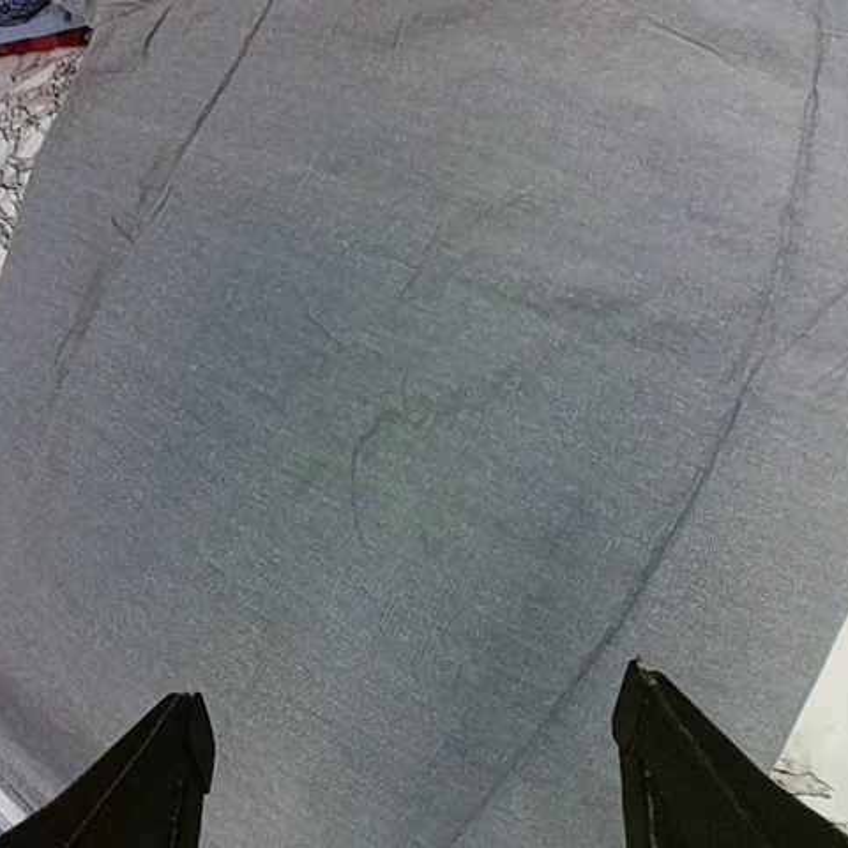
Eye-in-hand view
Query: Fingertips to the grey cloth near (449, 357): how far? Reply in plain English.
Result: Distance from the fingertips to the grey cloth near (449, 357): 5.6 in.
